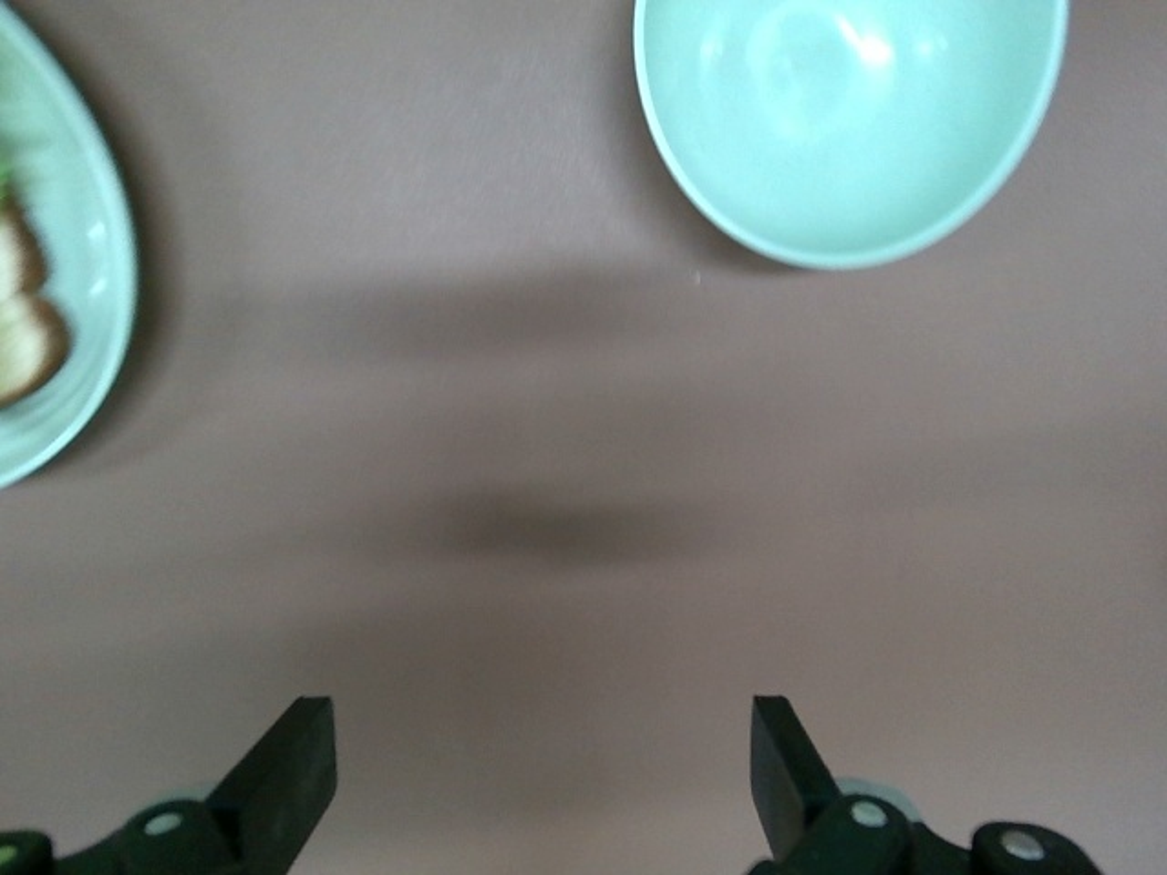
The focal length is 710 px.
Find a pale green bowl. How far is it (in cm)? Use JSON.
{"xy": [836, 132], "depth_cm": 25.7}
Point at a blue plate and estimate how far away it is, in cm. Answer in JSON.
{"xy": [70, 186], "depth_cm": 24.9}
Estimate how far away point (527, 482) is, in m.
0.304
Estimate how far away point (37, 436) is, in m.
0.268
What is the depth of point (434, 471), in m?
0.300
